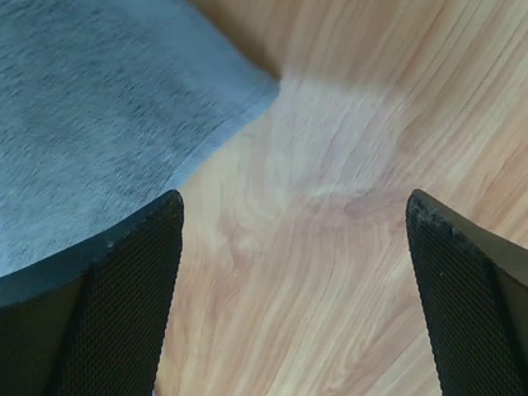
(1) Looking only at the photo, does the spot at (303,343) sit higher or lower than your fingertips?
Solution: lower
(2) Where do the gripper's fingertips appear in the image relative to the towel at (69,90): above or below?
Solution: below
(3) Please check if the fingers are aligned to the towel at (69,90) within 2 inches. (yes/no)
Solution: no
